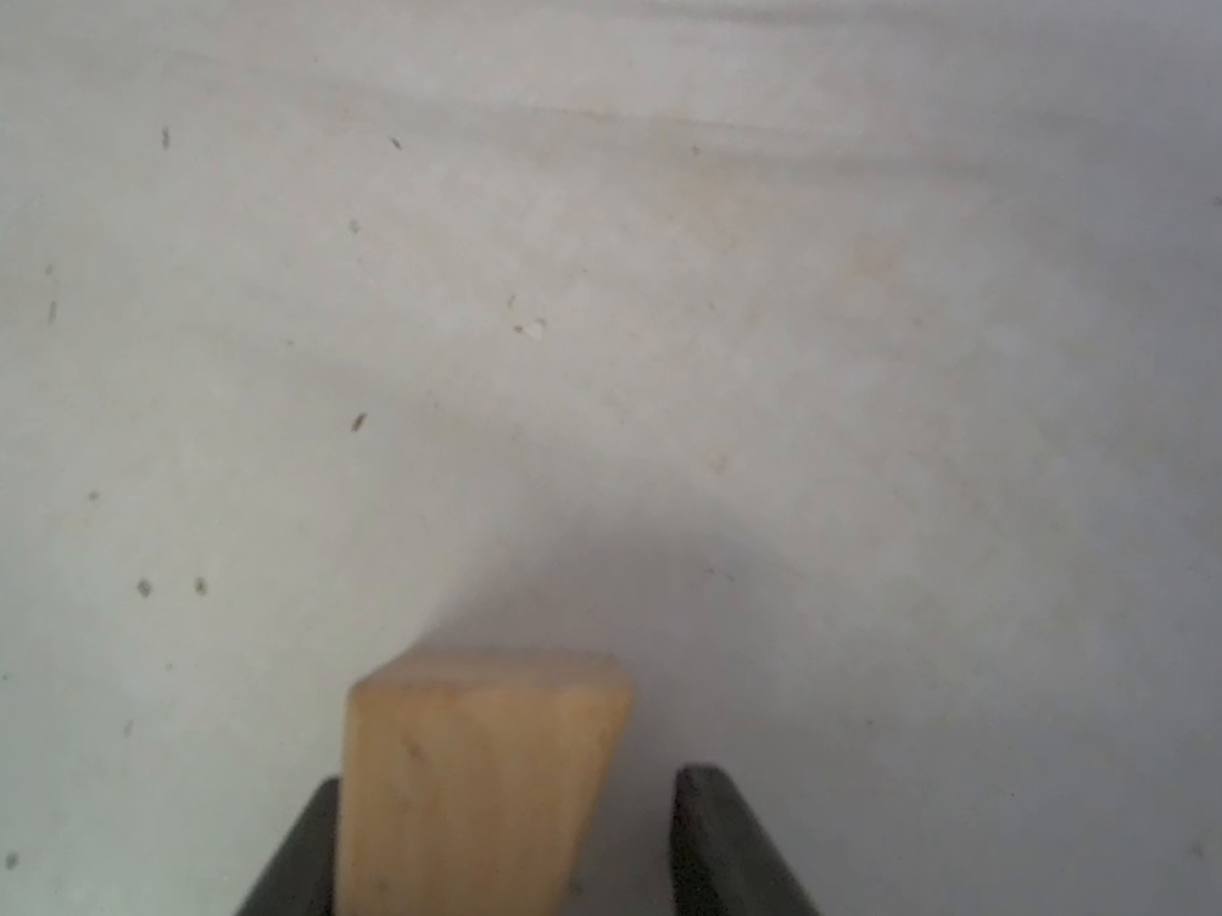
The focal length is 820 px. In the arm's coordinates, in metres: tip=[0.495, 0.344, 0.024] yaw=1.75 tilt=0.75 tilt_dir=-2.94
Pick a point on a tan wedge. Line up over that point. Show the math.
Tan wedge: at (475, 842)
Spot straight below the gripper: (522, 824)
Offset right in the image: about -0.003 m
Offset up in the image: about 0.004 m
Image right, in the arm's axes = (cos(yaw), sin(yaw)) = (cos(1.75), sin(1.75)) = (-0.178, 0.984)
Image up, in the arm's axes = (-sin(yaw), cos(yaw)) = (-0.984, -0.178)
Move = offset right * image right + offset up * image up = -0.003 * (-0.178, 0.984) + 0.004 * (-0.984, -0.178) = (-0.003, -0.004) m
Goal = tip + move = (0.495, 0.344) + (-0.003, -0.004) = (0.492, 0.340) m
Length of the move = sqrt((-0.003)^2 + (-0.004)^2) = 0.005 m
Lined up already (within 0.02 m)? 0.005 < 0.02, so yes
